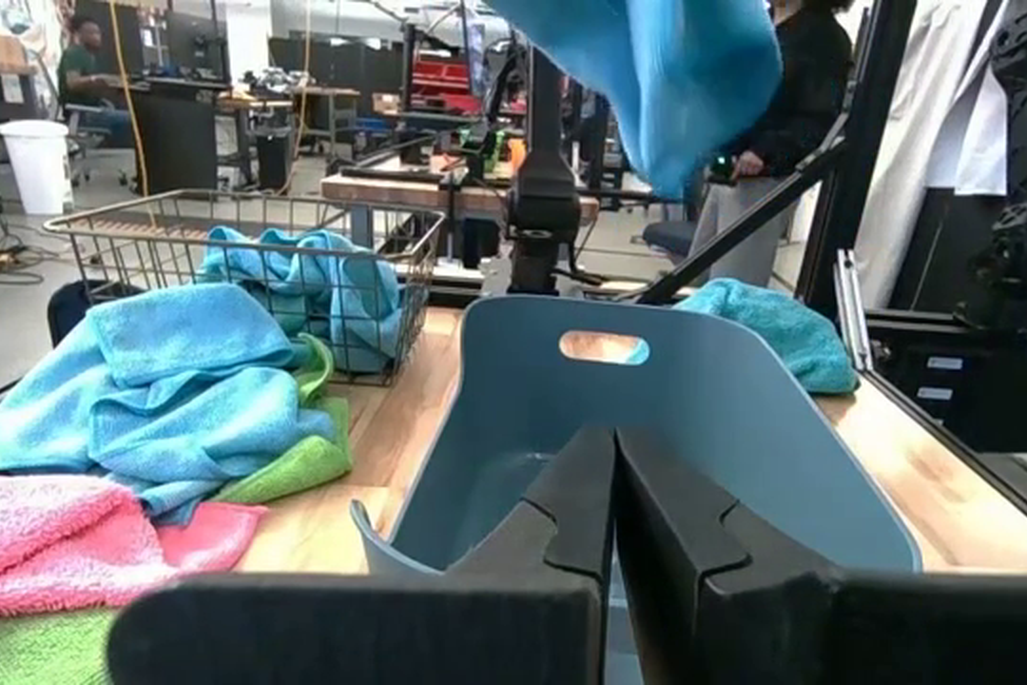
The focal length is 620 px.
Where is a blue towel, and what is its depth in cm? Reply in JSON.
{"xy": [792, 326], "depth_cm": 62.3}
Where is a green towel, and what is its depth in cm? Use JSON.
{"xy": [38, 649], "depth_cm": 23.1}
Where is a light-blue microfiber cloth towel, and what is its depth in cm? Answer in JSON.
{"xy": [153, 408], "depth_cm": 40.3}
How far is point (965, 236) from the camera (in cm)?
285.1
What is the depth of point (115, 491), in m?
0.32
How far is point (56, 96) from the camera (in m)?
4.71
